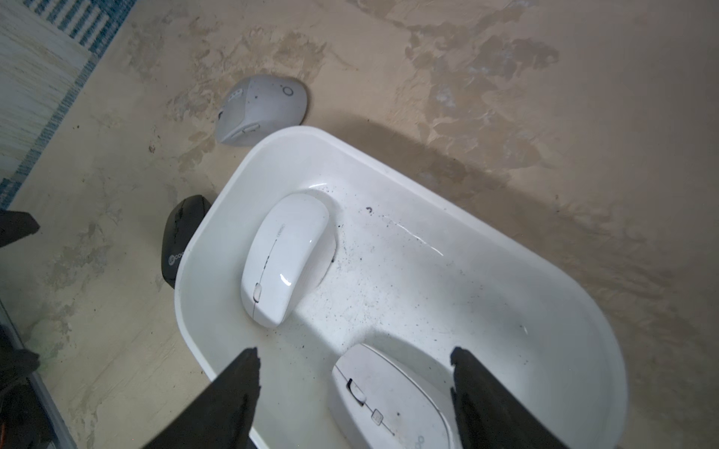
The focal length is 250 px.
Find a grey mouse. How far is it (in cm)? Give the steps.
Pixel: (266, 103)
Endpoints: (216, 126), (303, 87)
Apparent size = √((303 − 216)² + (126 − 87)²) = 95 px
Actual size ≈ 10.0 cm
Distance = focal length × actual size ÷ apparent size = 250 × 10.0 ÷ 95 = 26.3 cm
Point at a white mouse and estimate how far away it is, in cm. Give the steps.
Pixel: (290, 254)
Endpoints: (257, 321), (318, 199)
Apparent size = √((318 − 257)² + (321 − 199)²) = 136 px
Actual size ≈ 10.9 cm
Distance = focal length × actual size ÷ apparent size = 250 × 10.9 ÷ 136 = 20.0 cm
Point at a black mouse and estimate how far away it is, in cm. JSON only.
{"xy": [185, 217], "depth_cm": 25.7}
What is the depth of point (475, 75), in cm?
22.4
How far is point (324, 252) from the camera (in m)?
0.21
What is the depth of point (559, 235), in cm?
17.9
